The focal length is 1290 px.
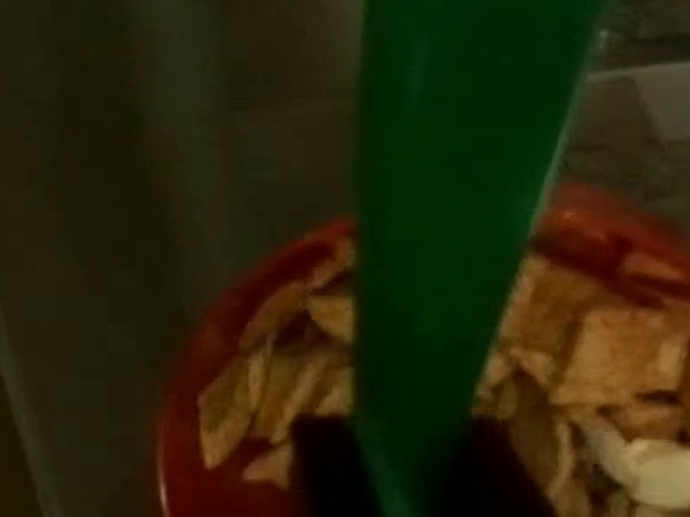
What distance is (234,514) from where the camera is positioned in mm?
256

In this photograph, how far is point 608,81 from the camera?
0.845 ft

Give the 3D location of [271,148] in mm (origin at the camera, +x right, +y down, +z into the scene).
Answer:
(-16, -23, 277)

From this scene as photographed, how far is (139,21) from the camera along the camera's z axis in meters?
0.268

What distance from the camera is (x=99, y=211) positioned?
11.19 inches

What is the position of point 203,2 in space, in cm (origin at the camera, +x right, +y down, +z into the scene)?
(-3.0, -5.2, 26.7)

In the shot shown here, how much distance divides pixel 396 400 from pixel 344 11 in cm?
12.2

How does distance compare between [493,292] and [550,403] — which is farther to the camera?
[550,403]

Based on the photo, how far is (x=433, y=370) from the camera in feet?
0.489

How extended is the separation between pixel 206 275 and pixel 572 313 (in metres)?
0.095

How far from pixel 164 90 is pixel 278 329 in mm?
64

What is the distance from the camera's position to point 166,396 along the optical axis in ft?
0.777

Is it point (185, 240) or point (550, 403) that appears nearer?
point (550, 403)

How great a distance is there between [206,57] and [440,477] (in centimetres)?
13.6

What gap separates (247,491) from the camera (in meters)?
0.255

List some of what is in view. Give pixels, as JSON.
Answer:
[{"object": "green handle", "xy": [483, 58]}]

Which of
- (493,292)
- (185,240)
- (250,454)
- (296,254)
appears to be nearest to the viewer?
(493,292)

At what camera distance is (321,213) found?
0.931ft
